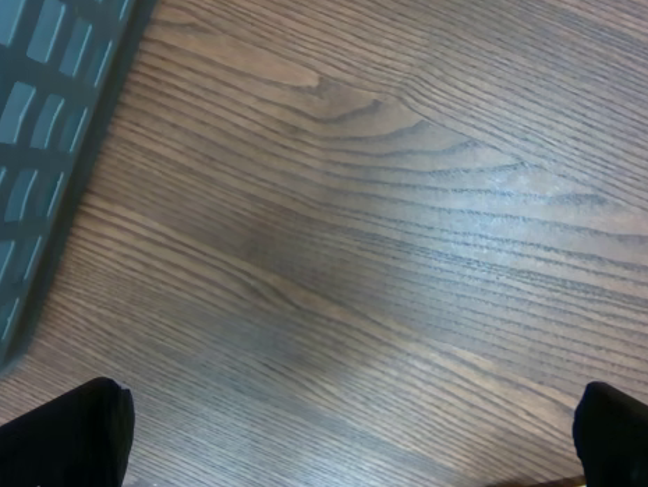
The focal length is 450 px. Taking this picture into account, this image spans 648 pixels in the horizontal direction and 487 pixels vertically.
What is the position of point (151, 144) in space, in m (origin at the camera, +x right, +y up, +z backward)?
(-0.107, 0.061, -0.285)

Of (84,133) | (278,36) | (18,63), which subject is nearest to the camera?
(18,63)

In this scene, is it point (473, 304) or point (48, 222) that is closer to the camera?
point (48, 222)

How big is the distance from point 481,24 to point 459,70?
30 mm

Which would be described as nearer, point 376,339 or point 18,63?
point 18,63

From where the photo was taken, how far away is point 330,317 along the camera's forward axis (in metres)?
0.282

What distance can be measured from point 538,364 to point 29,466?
27.1 centimetres

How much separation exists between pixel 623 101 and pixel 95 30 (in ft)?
0.950

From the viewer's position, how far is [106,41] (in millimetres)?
232

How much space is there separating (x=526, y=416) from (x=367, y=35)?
0.831 feet

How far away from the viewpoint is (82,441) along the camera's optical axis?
0.087m

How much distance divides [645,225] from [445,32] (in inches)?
6.57

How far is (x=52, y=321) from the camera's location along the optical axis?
0.299 meters

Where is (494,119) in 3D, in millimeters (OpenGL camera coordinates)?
(102, 74, -266)

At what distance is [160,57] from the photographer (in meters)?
0.281

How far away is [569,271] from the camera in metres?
0.268

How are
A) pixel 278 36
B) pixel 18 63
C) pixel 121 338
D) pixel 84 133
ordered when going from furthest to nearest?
pixel 121 338, pixel 278 36, pixel 84 133, pixel 18 63

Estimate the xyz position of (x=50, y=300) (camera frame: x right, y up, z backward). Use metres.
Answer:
(-0.176, -0.037, -0.298)

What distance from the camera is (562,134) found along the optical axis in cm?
26.3

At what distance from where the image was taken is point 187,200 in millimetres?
285

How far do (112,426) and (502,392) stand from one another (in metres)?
0.244

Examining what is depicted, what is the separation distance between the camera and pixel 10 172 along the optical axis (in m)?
0.200

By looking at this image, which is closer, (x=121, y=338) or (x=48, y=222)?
(x=48, y=222)
